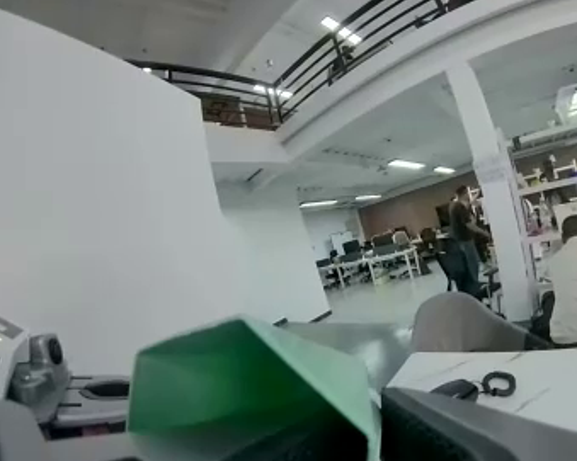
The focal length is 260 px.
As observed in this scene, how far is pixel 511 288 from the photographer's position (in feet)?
5.085

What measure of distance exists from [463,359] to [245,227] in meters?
4.092

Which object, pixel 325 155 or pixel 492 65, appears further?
pixel 325 155

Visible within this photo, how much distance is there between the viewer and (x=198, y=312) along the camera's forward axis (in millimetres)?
1127

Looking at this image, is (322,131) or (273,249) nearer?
(322,131)

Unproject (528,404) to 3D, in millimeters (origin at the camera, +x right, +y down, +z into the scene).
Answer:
(404, 310, 256)

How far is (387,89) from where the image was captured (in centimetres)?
226.1

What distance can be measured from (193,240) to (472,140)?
2102mm

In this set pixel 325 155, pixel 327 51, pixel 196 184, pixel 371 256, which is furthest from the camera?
pixel 371 256

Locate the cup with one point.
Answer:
(249,371)

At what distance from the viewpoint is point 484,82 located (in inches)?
88.12

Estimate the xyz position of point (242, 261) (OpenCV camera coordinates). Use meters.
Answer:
(-0.732, 0.471, 4.183)

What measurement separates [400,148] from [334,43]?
7.191ft

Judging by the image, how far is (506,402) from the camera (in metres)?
0.293

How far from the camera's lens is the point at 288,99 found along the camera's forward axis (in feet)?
11.939

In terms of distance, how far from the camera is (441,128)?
11.442ft

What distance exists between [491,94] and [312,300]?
4.321 metres

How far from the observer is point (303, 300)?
454.6cm
